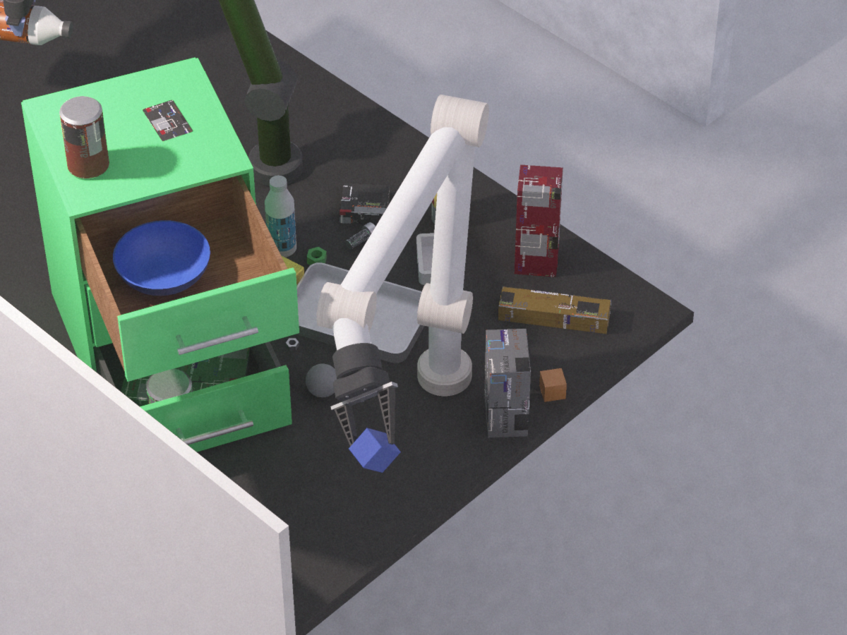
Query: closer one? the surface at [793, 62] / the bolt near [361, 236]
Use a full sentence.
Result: Comparing how far the surface at [793, 62] and the bolt near [361, 236] are from the camera, the nearer is the bolt near [361, 236].
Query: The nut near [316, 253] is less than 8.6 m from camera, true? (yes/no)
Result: Yes
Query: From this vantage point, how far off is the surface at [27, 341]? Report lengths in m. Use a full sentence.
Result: The estimated depth of the surface at [27, 341] from the camera is 3.86 m.
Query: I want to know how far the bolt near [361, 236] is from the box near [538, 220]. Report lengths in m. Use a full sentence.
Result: Taking depth into account, the bolt near [361, 236] and the box near [538, 220] are 0.34 m apart.
